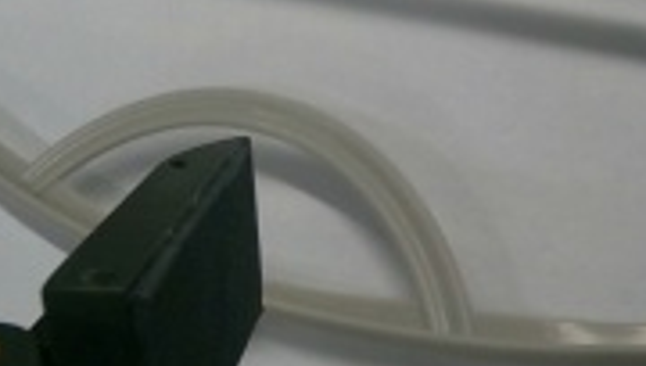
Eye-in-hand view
Operator: distance camera the surface at <576, 62>
(in cm) Roughly is fine. Just the number.
Robot: 18
Operator: distance camera the surface at <188, 52>
(in cm) Roughly is fine. Just the number.
Robot: 23
Operator: distance camera the surface at <274, 30>
(in cm) Roughly is fine. Just the number.
Robot: 22
Operator: distance camera the surface at <113, 324>
(in cm) Roughly is fine. Just the number.
Robot: 7
Operator: distance camera the surface at <342, 98>
(in cm) Roughly is fine. Just the number.
Robot: 20
